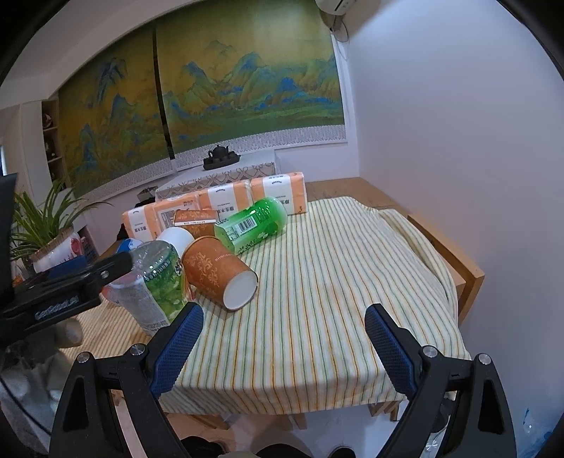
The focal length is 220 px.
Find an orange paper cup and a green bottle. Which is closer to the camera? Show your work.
Orange paper cup: pixel (222, 277), depth ≈ 22.4 cm
Green bottle: pixel (249, 226), depth ≈ 34.4 cm
Depths: 22.4 < 34.4
Closer to the camera: orange paper cup
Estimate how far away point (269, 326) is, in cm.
22.2
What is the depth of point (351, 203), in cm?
46.8
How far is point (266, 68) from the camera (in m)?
1.301
